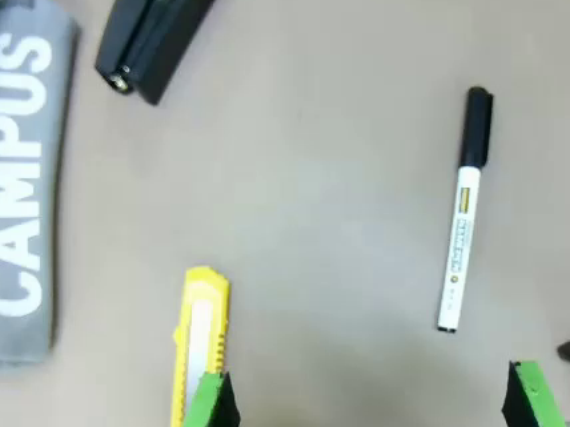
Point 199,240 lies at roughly 247 mm from the camera.
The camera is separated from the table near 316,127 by 258 mm.
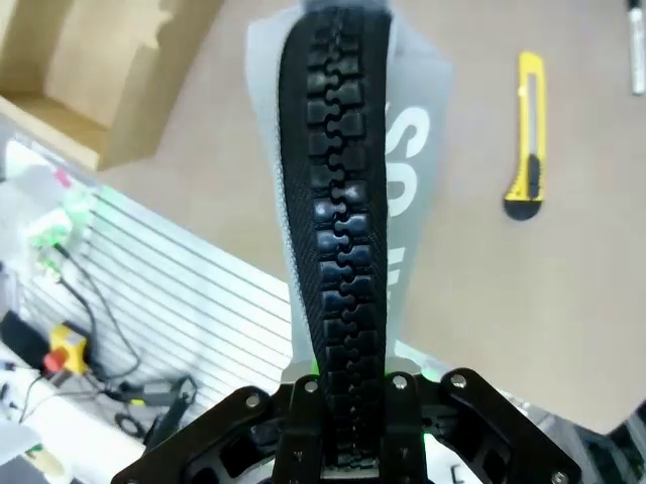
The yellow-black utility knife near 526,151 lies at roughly 281 mm from the camera.
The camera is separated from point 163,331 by 581 mm.
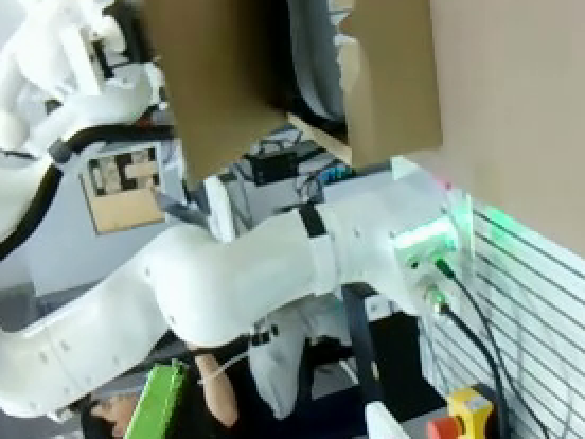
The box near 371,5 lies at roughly 622 mm from the camera.
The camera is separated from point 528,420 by 930 mm.
